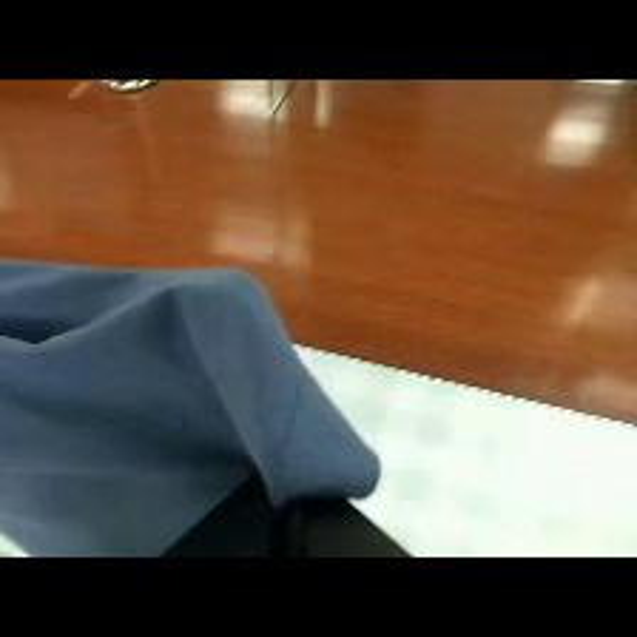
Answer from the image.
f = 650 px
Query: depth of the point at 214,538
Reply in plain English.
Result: About 137 mm.
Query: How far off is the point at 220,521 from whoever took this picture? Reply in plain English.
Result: Looks like 148 mm.
